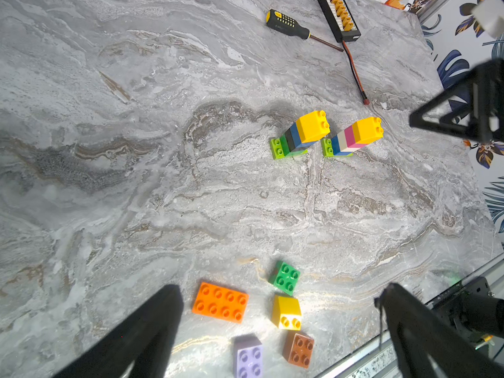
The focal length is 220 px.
Prompt: How long is the long orange plastic brick from one end to the other, in inches?
Response: 2.4

Prompt: Between the screwdriver at pixel (280, 23) and the long orange plastic brick at pixel (220, 303), what's the distance, in inches?
Response: 17.7

Prompt: I'm trying to figure out if the long orange plastic brick or the screwdriver is closer to the camera. Which?
Response: long orange plastic brick

